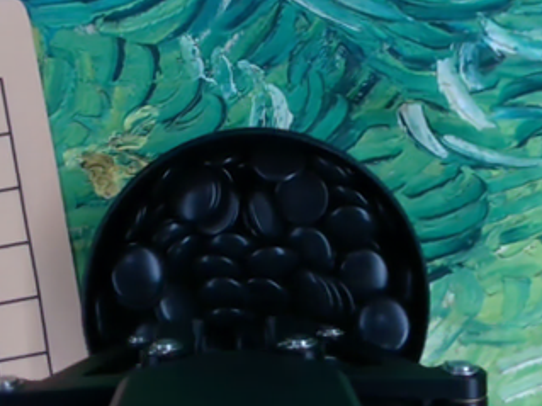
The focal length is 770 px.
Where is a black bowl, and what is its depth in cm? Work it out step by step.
Location: (255, 230)
Endpoints: (95, 239), (418, 246)
Size in pixels = sqrt((418 - 95)^2 + (246 - 239)^2) = 323 px
Actual size: about 12.2 cm
Distance from the camera = focal length * actual size / size in pixels = 770 * 12.2 / 323 = 29.1 cm
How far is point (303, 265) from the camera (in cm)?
29.8
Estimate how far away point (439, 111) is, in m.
0.332
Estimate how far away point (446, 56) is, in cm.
33.2
